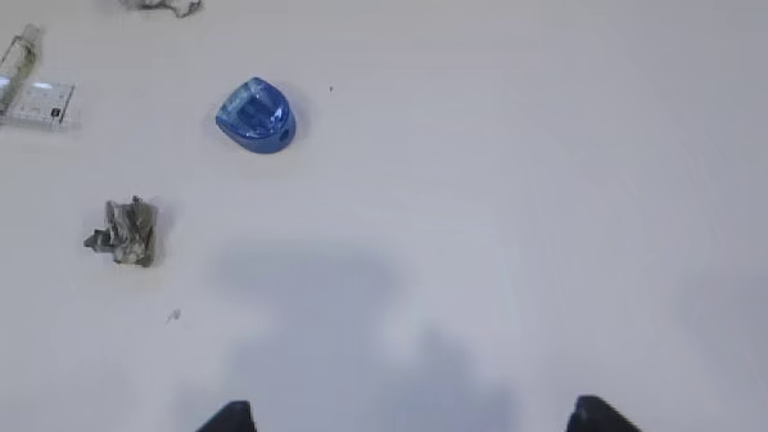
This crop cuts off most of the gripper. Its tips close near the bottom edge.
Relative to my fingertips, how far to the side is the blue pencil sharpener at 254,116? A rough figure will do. To be in line with the blue pencil sharpener at 254,116, the fingertips should slide 8 cm left.
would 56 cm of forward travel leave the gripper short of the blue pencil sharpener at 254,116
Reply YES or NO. NO
